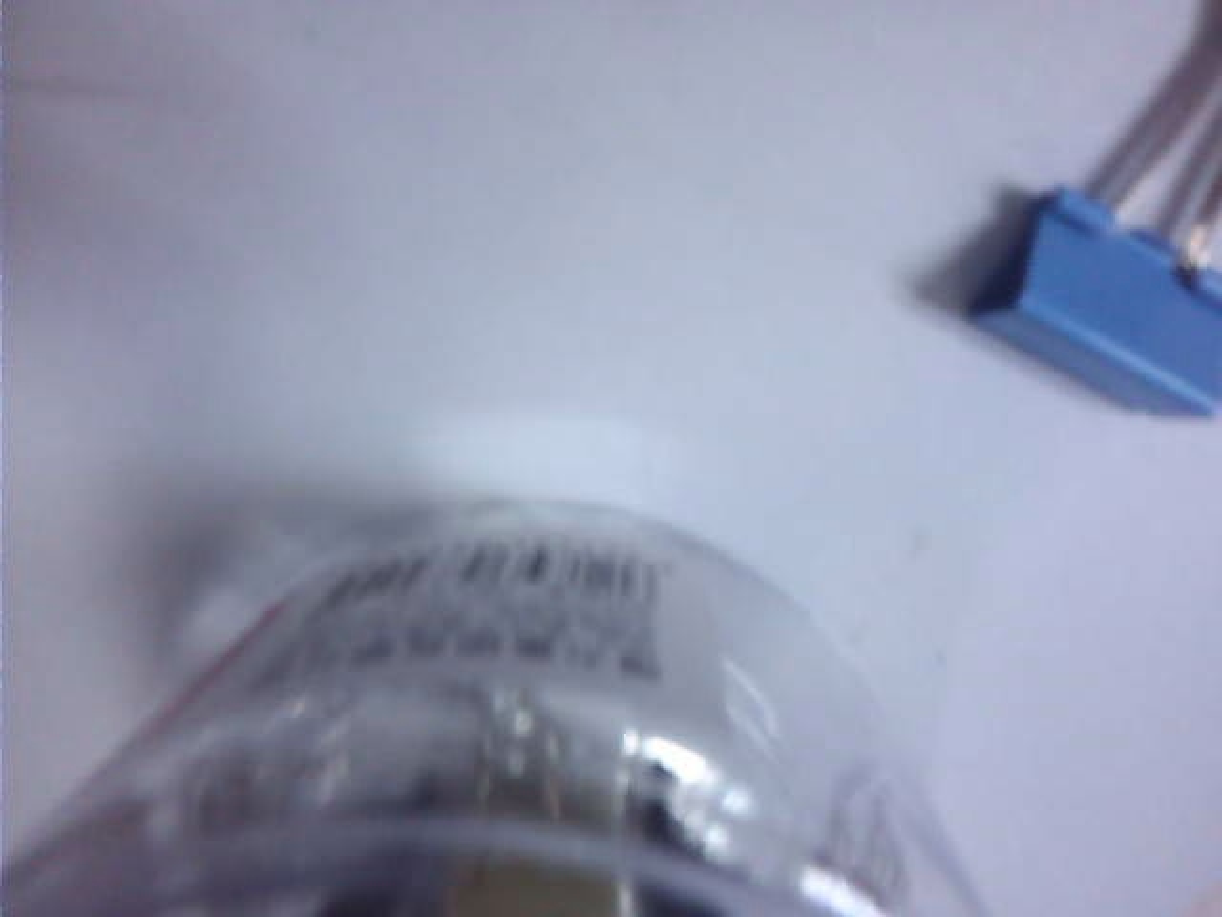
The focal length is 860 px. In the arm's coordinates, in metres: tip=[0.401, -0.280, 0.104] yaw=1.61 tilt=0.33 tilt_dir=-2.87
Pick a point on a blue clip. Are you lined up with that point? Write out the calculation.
Blue clip: pixel (1096, 297)
Where the gripper would land: (569, 718)
Error right in the image: about 0.056 m
Error up in the image: about 0.057 m
Image right, in the arm's axes = (cos(yaw), sin(yaw)) = (cos(1.61), sin(1.61)) = (-0.039, 0.999)
Image up, in the arm's axes = (-sin(yaw), cos(yaw)) = (-0.999, -0.039)
Move = error right * image right + error up * image up = 0.056 * (-0.039, 0.999) + 0.057 * (-0.999, -0.039) = (-0.059, 0.054) m
New position = tip + move = (0.401, -0.280) + (-0.059, 0.054) = (0.342, -0.226) m
Length of the move = sqrt((-0.059)^2 + 0.054^2) = 0.080 m
Lined up (within 0.02 m)? 0.080 >= 0.02, so no
